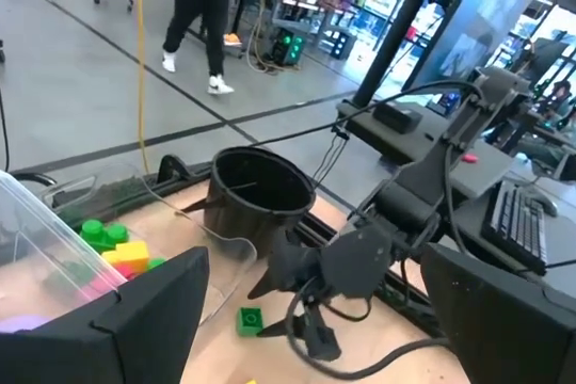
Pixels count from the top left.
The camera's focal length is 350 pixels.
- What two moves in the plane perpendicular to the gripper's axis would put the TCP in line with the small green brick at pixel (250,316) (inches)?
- 2.2 in left, then 10.5 in down
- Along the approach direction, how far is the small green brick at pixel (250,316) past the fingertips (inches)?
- Approx. 11.7 in
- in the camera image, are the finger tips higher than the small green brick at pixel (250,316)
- Yes
